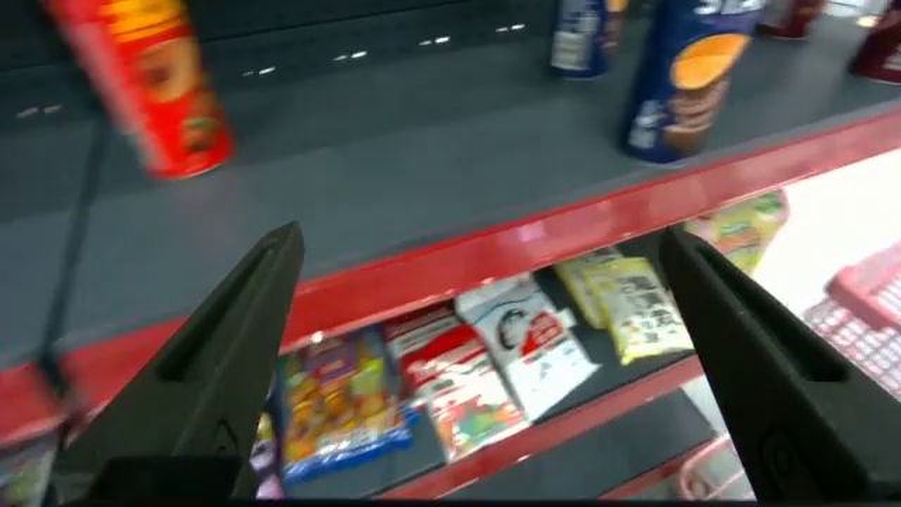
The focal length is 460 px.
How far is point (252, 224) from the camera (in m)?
0.321
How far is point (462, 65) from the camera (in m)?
0.505
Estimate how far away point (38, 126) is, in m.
0.427
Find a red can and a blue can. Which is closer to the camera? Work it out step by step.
Red can: at (130, 35), depth ~ 29.2 cm
Blue can: at (577, 49), depth ~ 45.4 cm
Depths: 29.2 < 45.4
Closer: red can
